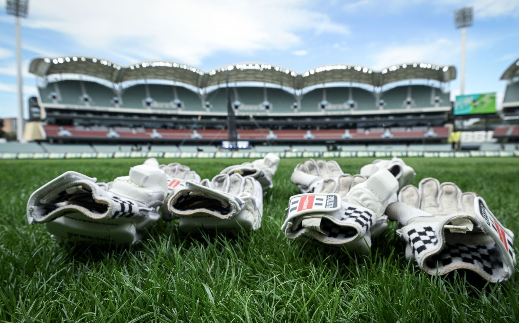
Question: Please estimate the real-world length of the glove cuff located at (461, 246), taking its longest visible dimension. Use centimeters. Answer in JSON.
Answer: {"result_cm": 15.3}

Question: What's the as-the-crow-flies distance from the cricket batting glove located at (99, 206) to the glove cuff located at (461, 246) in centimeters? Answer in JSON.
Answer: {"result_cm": 48.4}

